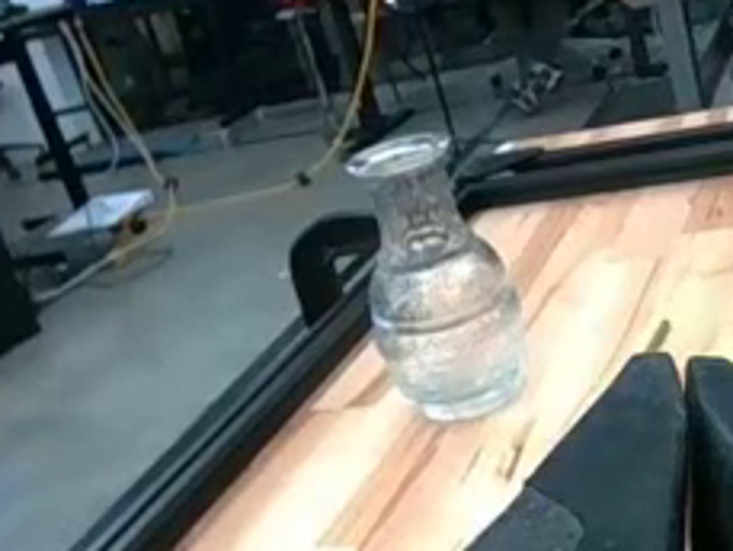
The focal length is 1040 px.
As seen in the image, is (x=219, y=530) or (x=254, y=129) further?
(x=254, y=129)

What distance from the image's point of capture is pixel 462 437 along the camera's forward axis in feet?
1.640

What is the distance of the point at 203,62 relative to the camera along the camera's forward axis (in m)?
5.587

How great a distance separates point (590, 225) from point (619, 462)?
0.653 meters

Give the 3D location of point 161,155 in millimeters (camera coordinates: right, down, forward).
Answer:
(-1053, -646, 5835)

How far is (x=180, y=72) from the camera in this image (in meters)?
5.640

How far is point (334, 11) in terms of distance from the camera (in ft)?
16.193

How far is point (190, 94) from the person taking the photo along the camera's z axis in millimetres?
5664

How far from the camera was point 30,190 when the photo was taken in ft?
17.674

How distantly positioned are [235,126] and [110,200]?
4.161ft

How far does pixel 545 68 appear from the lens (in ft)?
15.719

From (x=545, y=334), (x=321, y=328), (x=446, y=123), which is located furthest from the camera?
(x=446, y=123)

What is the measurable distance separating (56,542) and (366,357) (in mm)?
1962

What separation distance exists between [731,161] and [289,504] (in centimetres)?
42.3

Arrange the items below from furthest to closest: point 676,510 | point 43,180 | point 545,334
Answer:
point 43,180
point 545,334
point 676,510

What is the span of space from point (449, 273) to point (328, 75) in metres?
5.095

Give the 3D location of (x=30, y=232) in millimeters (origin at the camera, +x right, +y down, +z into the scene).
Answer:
(-1329, -183, 4573)

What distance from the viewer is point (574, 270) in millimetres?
648

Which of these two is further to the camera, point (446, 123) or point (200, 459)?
point (446, 123)

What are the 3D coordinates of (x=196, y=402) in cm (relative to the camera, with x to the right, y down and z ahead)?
(-42.6, 32.9, 289.1)

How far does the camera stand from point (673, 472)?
0.250ft

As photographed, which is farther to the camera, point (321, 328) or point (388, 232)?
point (321, 328)

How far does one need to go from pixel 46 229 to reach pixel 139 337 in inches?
50.81
